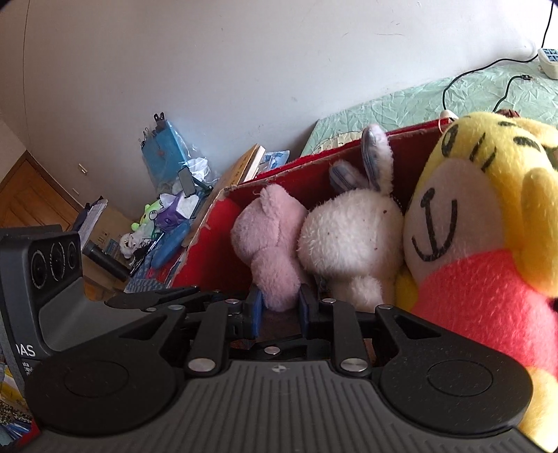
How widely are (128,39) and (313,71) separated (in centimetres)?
56.2

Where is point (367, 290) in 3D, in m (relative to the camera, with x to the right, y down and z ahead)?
(0.042, 0.032, 0.118)

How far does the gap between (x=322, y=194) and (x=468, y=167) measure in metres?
0.151

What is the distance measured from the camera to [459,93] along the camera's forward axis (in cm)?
33.6

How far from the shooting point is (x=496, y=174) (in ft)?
0.233

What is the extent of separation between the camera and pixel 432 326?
0.069m

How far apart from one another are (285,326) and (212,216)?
173 mm

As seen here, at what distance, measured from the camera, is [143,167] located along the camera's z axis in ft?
3.369

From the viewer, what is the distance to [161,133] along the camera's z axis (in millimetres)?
759

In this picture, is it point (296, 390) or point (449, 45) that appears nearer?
point (296, 390)

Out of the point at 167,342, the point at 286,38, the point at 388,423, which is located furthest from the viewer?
the point at 286,38

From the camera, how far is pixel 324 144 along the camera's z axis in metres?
0.497

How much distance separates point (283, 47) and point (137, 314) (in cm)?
56.9

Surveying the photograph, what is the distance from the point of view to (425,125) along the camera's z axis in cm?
14.7

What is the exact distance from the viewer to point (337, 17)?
385 millimetres

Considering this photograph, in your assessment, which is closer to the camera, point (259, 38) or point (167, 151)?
point (259, 38)

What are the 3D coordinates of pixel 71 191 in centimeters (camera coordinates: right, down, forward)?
(-181.3, -29.4, 169.8)
